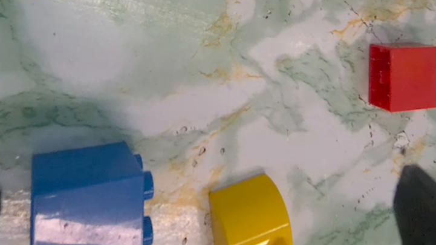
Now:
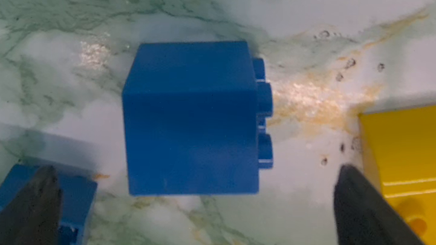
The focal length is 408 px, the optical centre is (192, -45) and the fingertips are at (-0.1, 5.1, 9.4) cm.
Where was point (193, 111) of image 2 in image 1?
[92, 203]
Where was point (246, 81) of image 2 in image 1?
[133, 173]
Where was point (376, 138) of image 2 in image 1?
[222, 210]
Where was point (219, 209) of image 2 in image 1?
out of view
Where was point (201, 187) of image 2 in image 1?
out of view
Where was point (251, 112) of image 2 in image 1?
[137, 199]
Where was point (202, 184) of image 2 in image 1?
out of view
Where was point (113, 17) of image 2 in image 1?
[9, 132]
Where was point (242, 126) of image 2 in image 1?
[130, 213]
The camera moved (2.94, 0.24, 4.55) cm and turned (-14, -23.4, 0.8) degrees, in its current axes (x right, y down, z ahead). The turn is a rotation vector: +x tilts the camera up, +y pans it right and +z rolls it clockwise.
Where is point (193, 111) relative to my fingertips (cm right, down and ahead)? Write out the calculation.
Same point in image 1: (92, 203)
Lens distortion: small
With the camera's turn undone = (92, 203) rotated by (14, 23.4, -0.8) degrees = (266, 79)
Disparity in x = 266 - 193 = 73 px
Pixels from centre = 266 - 192 = 74 px
Depth = (focal length × move right - pixels from centre × move ahead) / disparity = (408 × 2.94 - 74 × 4.55) / 73 = (1199.52 - 336.7) / 73 = 862.82 / 73 = 11.8 cm
Right of the camera ≈ 0.0 cm
Down from the camera ≈ 4.3 cm
From the fingertips = (right, down, depth) - fingertips = (0.0, 4.3, 11.8) - (-0.1, 5.1, 9.4) = (0.1, -0.8, 2.4) cm
Would closing now pinch that exact spot? no
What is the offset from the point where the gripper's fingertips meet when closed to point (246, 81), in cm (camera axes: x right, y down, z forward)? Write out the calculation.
Same point in image 1: (133, 173)
Lens distortion: small
With the camera's turn undone = (133, 173) rotated by (14, 23.4, -0.8) degrees = (303, 60)
Disparity in x = 303 - 246 = 57 px
Pixels from centre = 303 - 192 = 111 px
Depth = (focal length × move right - pixels from centre × move ahead) / disparity = (408 × 2.94 - 111 × 4.55) / 57 = (1199.52 - 505.05) / 57 = 694.47 / 57 = 12.2 cm
Right of the camera ≈ 1.6 cm
Down from the camera ≈ 3.5 cm
From the fingertips = (right, down, depth) - fingertips = (1.6, 3.5, 12.2) - (-0.1, 5.1, 9.4) = (1.7, -1.6, 2.8) cm
Would closing now pinch that exact spot? no
